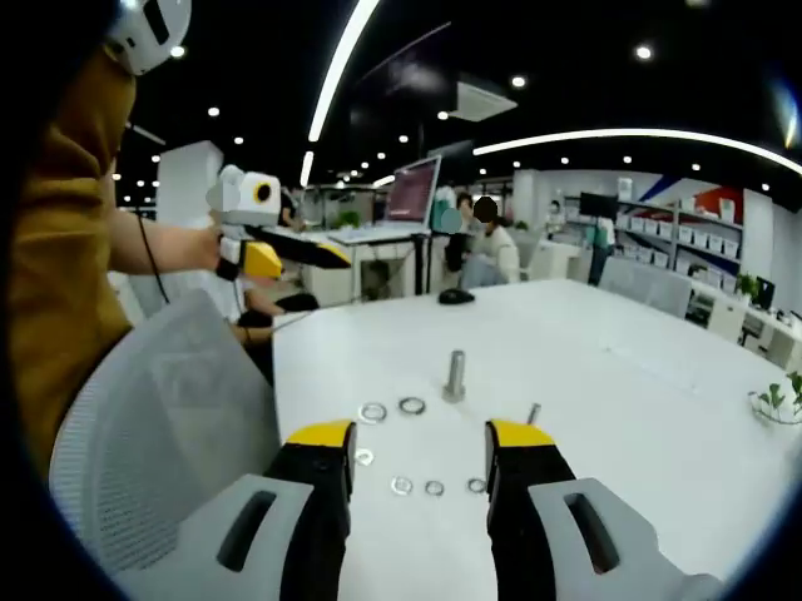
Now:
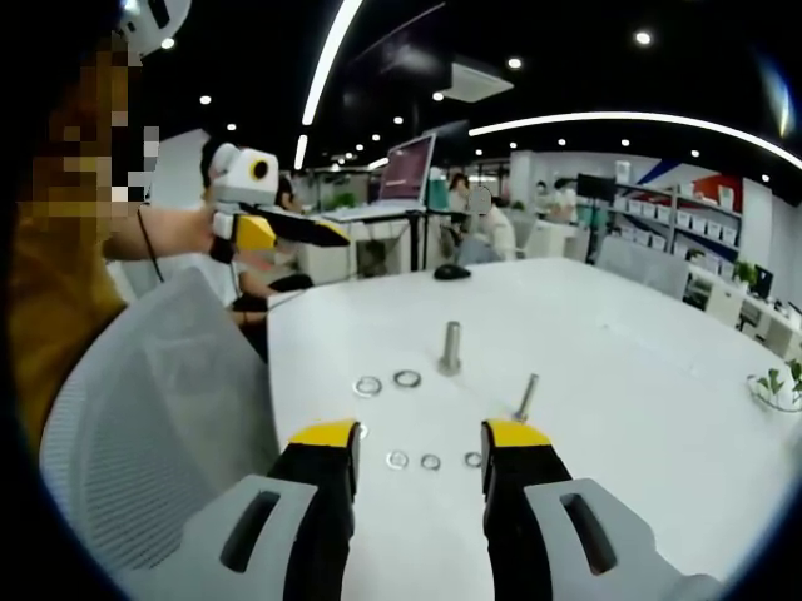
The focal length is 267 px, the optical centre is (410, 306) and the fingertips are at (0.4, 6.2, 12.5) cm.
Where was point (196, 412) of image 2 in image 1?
[199, 427]
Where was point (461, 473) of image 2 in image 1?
[464, 498]
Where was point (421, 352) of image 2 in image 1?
[426, 378]
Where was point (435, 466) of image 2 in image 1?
[438, 492]
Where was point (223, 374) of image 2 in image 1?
[228, 392]
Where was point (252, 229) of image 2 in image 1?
[259, 257]
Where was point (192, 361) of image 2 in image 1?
[196, 376]
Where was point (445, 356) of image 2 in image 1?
[449, 383]
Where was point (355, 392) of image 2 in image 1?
[360, 418]
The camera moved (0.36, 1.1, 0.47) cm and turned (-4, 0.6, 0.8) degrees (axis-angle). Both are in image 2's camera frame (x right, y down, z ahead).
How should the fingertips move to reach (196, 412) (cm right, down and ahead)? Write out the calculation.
In image 1: (199, 427)
Lens distortion: too large to triangulate
Depth by eye ≈ 19.1 cm
Right of the camera ≈ -22.0 cm
Down from the camera ≈ 10.9 cm
Offset = (right, down, depth) - fingertips = (-22.0, 10.9, 19.1) - (0.4, 6.2, 12.5) = (-22.4, 4.7, 6.6) cm
Would the fingertips close on that exact spot? no
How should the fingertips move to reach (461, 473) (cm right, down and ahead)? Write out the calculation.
In image 1: (464, 498)
Lens distortion: too large to triangulate
Depth by eye ≈ 19.2 cm
Right of the camera ≈ 4.4 cm
Down from the camera ≈ 14.2 cm
Offset = (right, down, depth) - fingertips = (4.4, 14.2, 19.2) - (0.4, 6.2, 12.5) = (4.0, 8.0, 6.7) cm
Would the fingertips close on that exact spot? no
